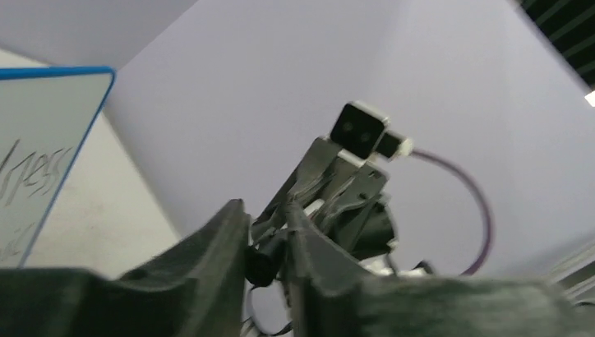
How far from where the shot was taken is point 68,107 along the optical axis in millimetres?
283

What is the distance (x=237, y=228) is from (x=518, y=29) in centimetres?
87.7

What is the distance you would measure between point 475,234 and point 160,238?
673 millimetres

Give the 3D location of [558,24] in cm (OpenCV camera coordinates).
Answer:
(174.1, -96.4, 245.1)

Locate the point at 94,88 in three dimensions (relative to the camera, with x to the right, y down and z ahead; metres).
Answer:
(-0.182, -0.072, 0.307)

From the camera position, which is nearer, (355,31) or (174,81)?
(355,31)

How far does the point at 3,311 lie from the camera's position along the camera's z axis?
31 mm

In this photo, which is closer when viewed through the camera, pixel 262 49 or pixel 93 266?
pixel 93 266

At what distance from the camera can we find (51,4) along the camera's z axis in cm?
67.8

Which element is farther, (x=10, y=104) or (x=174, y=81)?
(x=174, y=81)

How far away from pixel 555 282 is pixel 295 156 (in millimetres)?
593

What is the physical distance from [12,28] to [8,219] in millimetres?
588

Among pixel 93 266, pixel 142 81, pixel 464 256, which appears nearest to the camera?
pixel 93 266

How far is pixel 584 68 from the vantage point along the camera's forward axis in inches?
95.11

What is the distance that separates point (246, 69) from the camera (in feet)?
2.888

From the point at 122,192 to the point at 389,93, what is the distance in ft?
2.031

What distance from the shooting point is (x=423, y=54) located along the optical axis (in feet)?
2.631

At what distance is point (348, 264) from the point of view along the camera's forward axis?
0.263 feet

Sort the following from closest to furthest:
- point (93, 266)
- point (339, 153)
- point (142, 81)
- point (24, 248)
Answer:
point (339, 153) → point (24, 248) → point (93, 266) → point (142, 81)

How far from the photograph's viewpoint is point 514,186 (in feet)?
2.493

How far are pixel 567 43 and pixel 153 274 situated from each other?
312.2cm

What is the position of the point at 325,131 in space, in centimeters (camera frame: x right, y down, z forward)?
(6.5, -8.5, 83.6)

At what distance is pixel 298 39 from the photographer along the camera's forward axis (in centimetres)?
85.7
